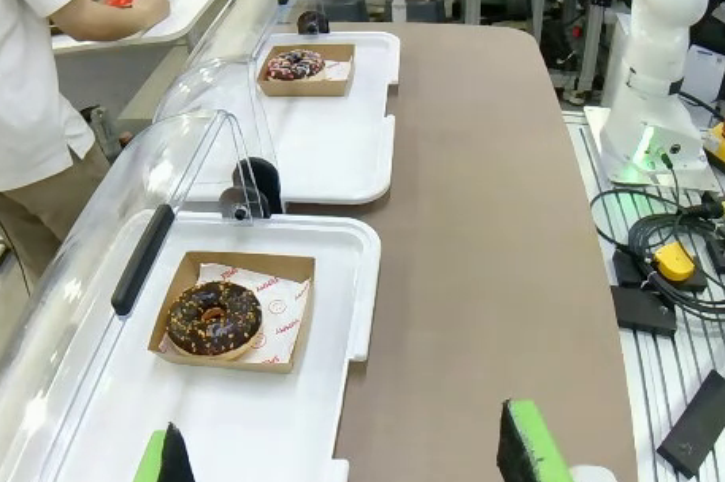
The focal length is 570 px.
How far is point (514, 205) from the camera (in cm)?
65.5
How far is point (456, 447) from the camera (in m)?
0.46
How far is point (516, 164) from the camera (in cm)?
70.7
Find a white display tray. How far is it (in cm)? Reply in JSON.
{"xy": [259, 430], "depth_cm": 48.0}
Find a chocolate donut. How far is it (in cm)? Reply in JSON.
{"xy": [214, 322], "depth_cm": 54.5}
